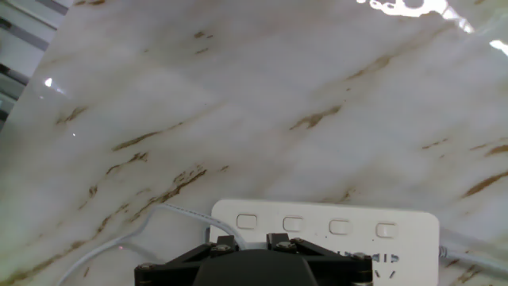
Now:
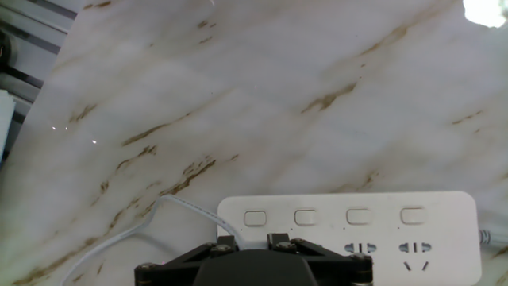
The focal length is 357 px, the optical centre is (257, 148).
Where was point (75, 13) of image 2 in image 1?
[66, 9]
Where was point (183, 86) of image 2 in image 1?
[177, 96]
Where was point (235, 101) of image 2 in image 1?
[227, 114]
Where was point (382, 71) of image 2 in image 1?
[364, 97]
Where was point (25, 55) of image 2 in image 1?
[7, 47]
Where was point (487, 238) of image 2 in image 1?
[444, 253]
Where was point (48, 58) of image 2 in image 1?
[33, 53]
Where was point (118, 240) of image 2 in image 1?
[106, 243]
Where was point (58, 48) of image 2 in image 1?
[46, 44]
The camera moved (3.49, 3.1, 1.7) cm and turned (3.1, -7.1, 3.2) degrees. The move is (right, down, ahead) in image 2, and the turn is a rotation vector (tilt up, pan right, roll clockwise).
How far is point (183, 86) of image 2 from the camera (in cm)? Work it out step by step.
Same point in image 1: (177, 96)
Lens distortion: small
Corrected for the turn = (177, 96) rotated by (-3.1, 7.1, -3.2) degrees = (221, 120)
Parallax in x = 221 - 183 = 38 px
Pixels from centre = 221 - 257 = -36 px
Depth = (focal length × move right - pixels from centre × move ahead) / parallax = (357 × 3.49 - (-36) × 1.7) / 38 = (1245.93 - (-61.2)) / 38 = 1307.13 / 38 = 34.4 cm
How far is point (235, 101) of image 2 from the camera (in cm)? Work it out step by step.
Same point in image 1: (227, 114)
Lens distortion: small
Corrected for the turn = (227, 114) rotated by (-3.1, 7.1, -3.2) degrees = (270, 134)
Parallax in x = 270 - 235 = 35 px
Pixels from centre = 270 - 257 = 13 px
Depth = (focal length × move right - pixels from centre × move ahead) / parallax = (357 × 3.49 - 13 × 1.7) / 35 = (1245.93 - 22.1) / 35 = 1223.83 / 35 = 35.0 cm
